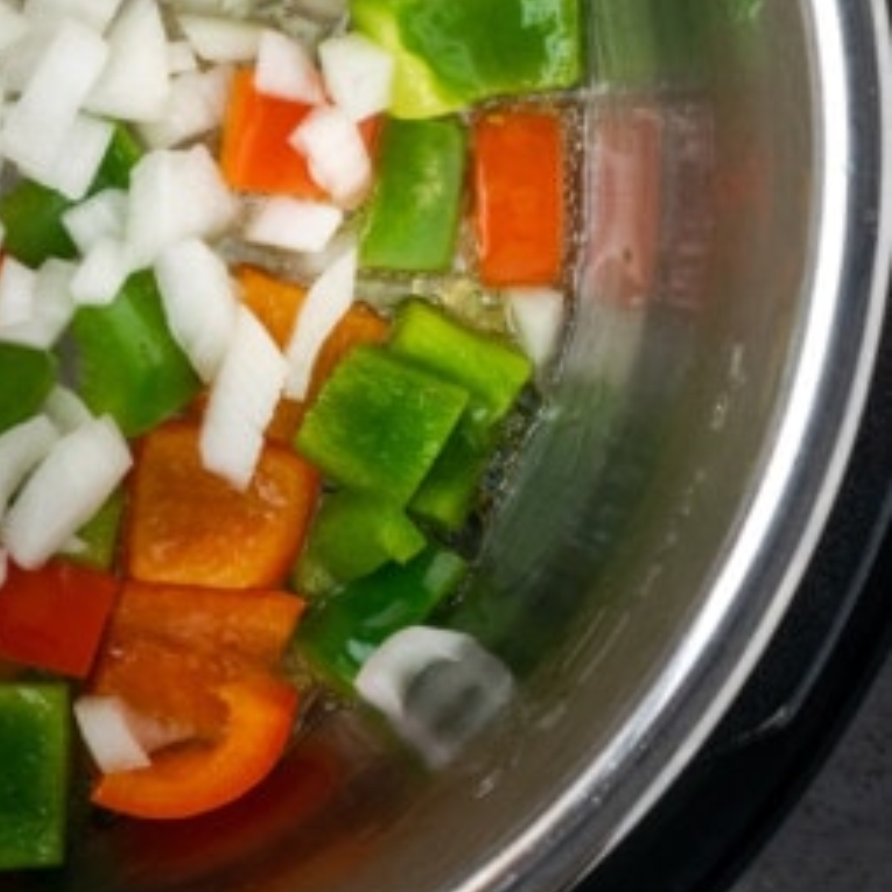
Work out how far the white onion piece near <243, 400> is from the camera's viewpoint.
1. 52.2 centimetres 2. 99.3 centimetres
1
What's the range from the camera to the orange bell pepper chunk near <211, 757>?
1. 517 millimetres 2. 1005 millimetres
1
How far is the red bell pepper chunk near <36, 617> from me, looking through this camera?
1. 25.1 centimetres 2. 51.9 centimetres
2
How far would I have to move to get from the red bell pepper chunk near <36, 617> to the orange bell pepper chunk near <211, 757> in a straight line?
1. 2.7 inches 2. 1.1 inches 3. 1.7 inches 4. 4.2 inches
2
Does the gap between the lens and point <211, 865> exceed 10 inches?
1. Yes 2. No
1
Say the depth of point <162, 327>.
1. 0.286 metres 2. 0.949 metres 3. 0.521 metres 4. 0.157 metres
3
